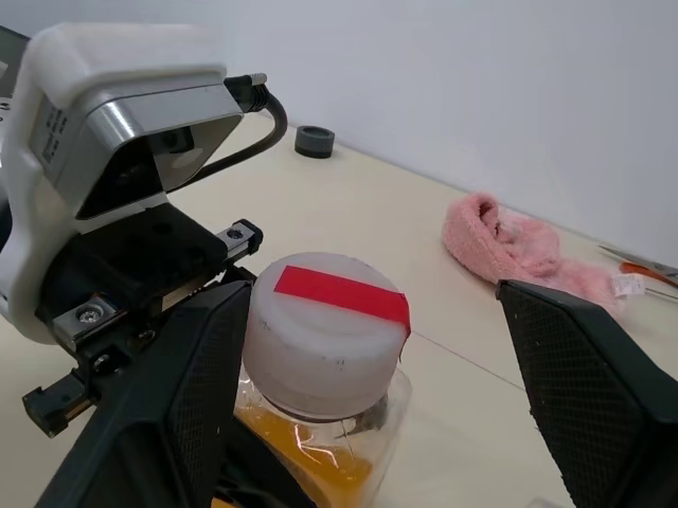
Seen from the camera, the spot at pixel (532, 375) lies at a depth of 8.7 centimeters.
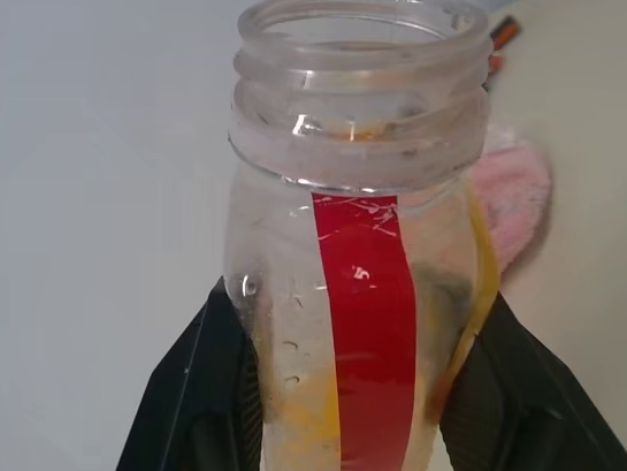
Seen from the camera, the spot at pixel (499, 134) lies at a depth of 36.2 centimeters.
